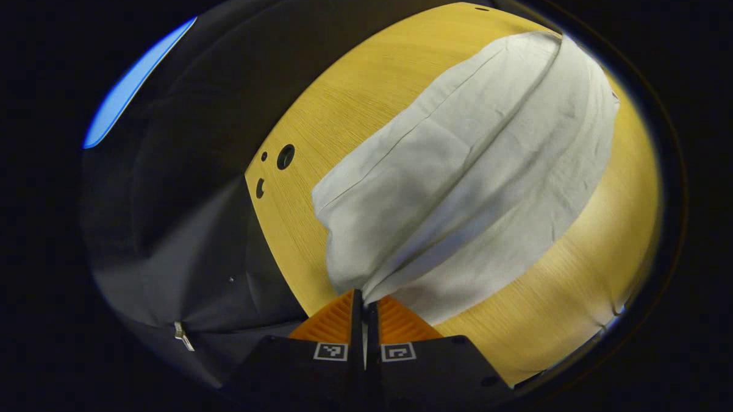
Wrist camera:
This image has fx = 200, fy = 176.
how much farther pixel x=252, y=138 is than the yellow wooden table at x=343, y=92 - 8.2 cm
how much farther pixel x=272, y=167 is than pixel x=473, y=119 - 22.0 cm
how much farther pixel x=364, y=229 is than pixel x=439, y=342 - 12.0 cm
